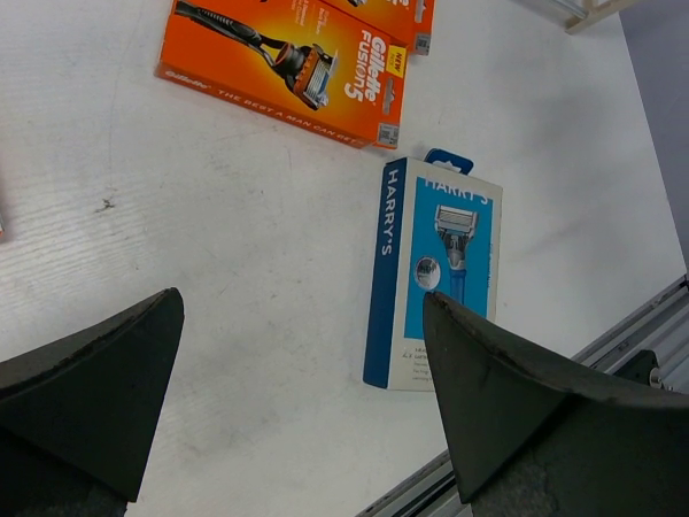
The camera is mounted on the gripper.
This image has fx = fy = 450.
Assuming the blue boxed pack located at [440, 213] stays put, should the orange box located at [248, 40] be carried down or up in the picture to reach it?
Down.
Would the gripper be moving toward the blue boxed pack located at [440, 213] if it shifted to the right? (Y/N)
Y.
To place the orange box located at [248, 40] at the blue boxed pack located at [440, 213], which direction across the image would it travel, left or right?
Right.
